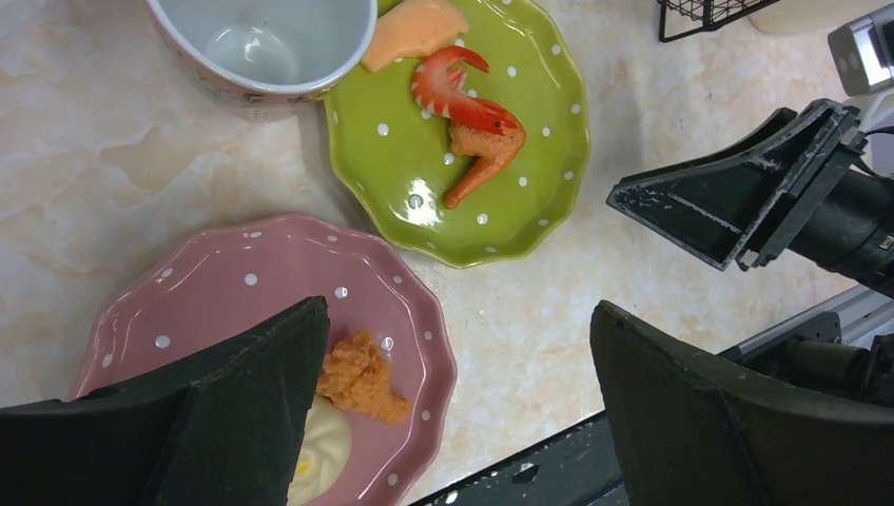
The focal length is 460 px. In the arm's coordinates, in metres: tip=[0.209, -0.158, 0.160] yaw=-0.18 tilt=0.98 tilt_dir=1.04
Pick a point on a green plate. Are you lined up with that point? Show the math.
Green plate: pixel (395, 163)
Where the gripper would land, going straight down: (350, 291)
Offset right in the image ≈ 0.027 m
Offset up in the image ≈ 0.078 m
Image right, in the arm's axes = (cos(yaw), sin(yaw)) = (cos(-0.18), sin(-0.18)) = (0.984, -0.179)
Image up, in the arm's axes = (-sin(yaw), cos(yaw)) = (0.179, 0.984)
Move = offset right × image right + offset up × image up = 0.027 × (0.984, -0.179) + 0.078 × (0.179, 0.984) = (0.041, 0.072) m
Goal = tip + move = (0.209, -0.158) + (0.041, 0.072) = (0.250, -0.086) m
Length of the move = √(0.041² + 0.072²) = 0.083 m
Lined up (within 0.02 m)? 0.083 ≥ 0.02, so no
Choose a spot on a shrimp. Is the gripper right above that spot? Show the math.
Shrimp: pixel (435, 86)
Where the gripper would land, going straight down: (350, 291)
Offset right in the image ≈ 0.046 m
Offset up in the image ≈ 0.124 m
Image right, in the arm's axes = (cos(yaw), sin(yaw)) = (cos(-0.18), sin(-0.18)) = (0.984, -0.179)
Image up, in the arm's axes = (-sin(yaw), cos(yaw)) = (0.179, 0.984)
Move = offset right × image right + offset up × image up = 0.046 × (0.984, -0.179) + 0.124 × (0.179, 0.984) = (0.067, 0.114) m
Goal = tip + move = (0.209, -0.158) + (0.067, 0.114) = (0.276, -0.044) m
Length of the move = √(0.067² + 0.114²) = 0.132 m
Lined up (within 0.02 m)? 0.132 ≥ 0.02, so no
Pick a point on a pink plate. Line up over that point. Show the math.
Pink plate: pixel (244, 269)
Where the gripper would land, going straight down: (350, 291)
Offset right in the image ≈ -0.058 m
Offset up in the image ≈ 0.013 m
Image right, in the arm's axes = (cos(yaw), sin(yaw)) = (cos(-0.18), sin(-0.18)) = (0.984, -0.179)
Image up, in the arm's axes = (-sin(yaw), cos(yaw)) = (0.179, 0.984)
Move = offset right × image right + offset up × image up = -0.058 × (0.984, -0.179) + 0.013 × (0.179, 0.984) = (-0.055, 0.023) m
Goal = tip + move = (0.209, -0.158) + (-0.055, 0.023) = (0.154, -0.135) m
Length of the move = √((-0.055)² + 0.023²) = 0.060 m
Lined up before moving (within 0.02 m)? 0.060 ≥ 0.02, so no
